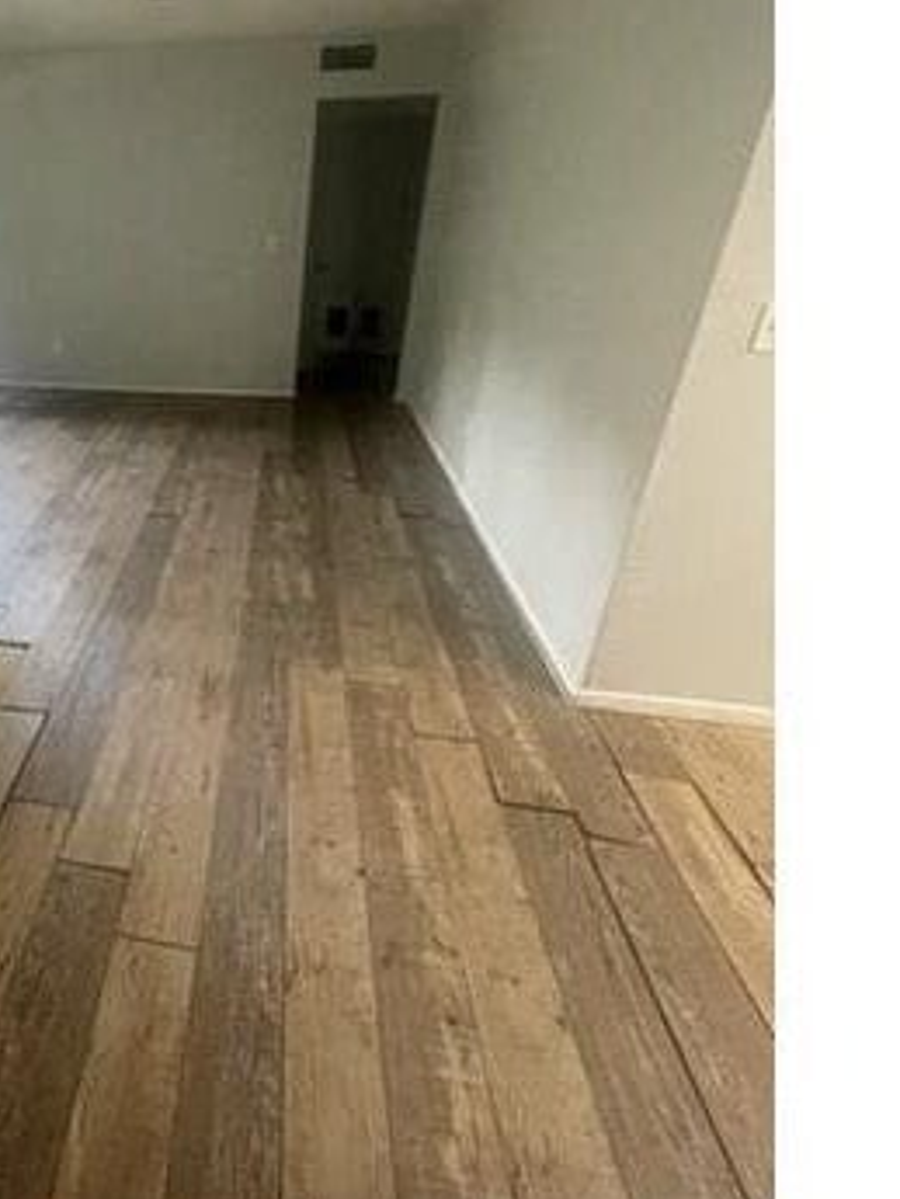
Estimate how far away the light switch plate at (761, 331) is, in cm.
174.0
